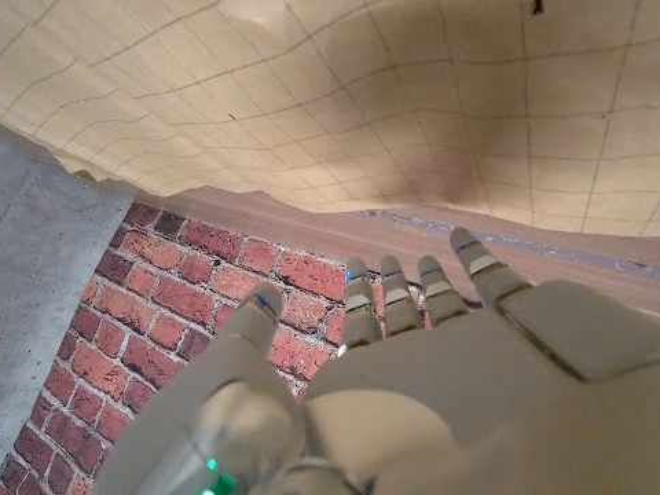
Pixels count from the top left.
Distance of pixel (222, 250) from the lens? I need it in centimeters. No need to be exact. Depth: 71 cm.
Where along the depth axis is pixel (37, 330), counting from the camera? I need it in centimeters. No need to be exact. 84 cm from the camera.
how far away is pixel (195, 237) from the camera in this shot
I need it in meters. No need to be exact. I'd say 0.75 m.
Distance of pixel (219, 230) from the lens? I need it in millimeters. It's roughly 732 mm from the lens.
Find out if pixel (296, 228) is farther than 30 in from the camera Nope
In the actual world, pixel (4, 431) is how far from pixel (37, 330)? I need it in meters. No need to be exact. About 0.22 m, straight-line.
